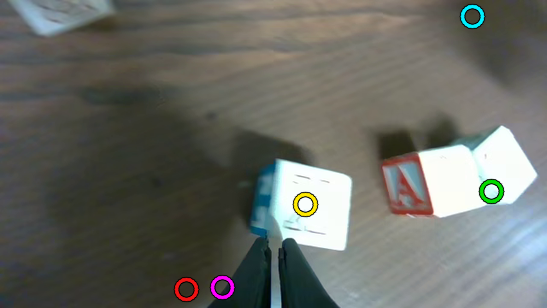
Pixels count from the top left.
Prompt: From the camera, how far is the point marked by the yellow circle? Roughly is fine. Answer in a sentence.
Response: The camera sees the point marked by the yellow circle at a depth of 103 mm.

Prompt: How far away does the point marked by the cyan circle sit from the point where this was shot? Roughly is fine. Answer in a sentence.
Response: The distance between the lens and the point marked by the cyan circle is 204 mm.

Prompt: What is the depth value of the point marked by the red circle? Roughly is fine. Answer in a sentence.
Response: As far as I can tell, the point marked by the red circle is 113 mm from the camera.

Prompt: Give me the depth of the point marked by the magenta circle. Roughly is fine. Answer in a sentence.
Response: The camera's distance to the point marked by the magenta circle comes out to 118 mm.

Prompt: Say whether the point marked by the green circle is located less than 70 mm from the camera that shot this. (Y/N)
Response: N

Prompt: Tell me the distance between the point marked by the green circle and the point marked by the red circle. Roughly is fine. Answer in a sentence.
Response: The point marked by the green circle and the point marked by the red circle sit about 150 mm from each other.

